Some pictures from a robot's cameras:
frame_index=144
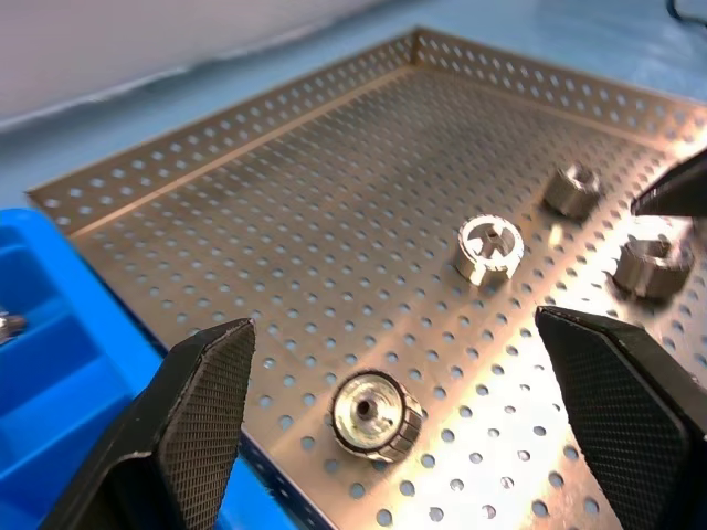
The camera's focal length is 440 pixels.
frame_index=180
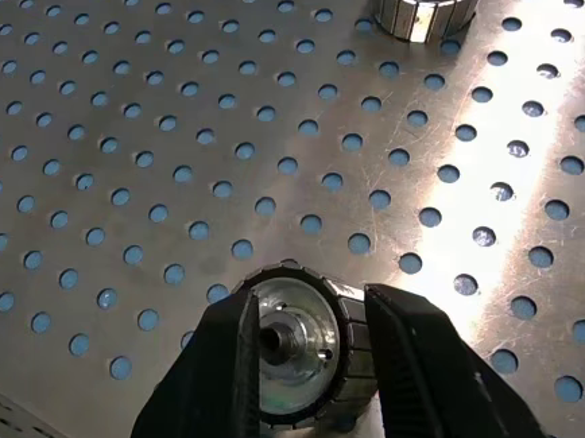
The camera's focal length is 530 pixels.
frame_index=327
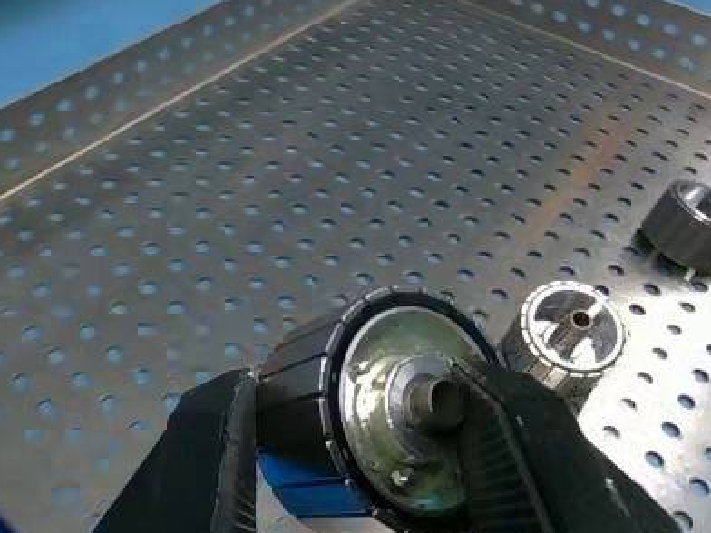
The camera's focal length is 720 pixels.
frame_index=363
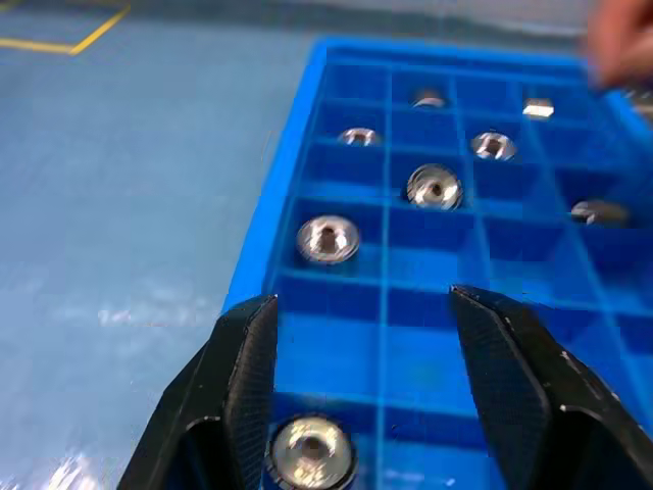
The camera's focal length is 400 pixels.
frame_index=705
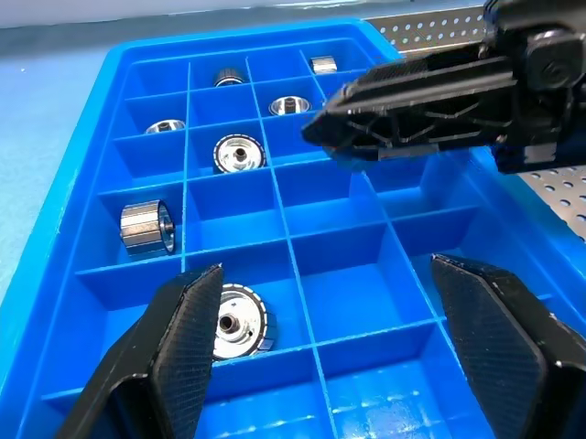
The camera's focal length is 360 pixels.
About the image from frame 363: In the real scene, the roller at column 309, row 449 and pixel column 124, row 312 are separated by 136 mm, point to point.
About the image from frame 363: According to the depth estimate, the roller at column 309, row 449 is 154 mm from the camera.
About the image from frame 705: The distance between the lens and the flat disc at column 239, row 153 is 234 mm.
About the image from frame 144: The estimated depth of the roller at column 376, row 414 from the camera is 182 mm.
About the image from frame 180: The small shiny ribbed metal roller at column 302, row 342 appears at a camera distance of 111 mm.
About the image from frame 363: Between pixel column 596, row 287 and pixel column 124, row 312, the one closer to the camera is pixel column 596, row 287.
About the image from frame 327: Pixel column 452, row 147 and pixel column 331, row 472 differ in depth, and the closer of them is pixel column 331, row 472.
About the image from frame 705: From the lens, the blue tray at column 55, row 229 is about 153 mm away.
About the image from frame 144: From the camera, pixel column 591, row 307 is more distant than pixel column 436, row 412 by 43 mm.
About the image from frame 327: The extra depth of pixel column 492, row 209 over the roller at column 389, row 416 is 236 mm.
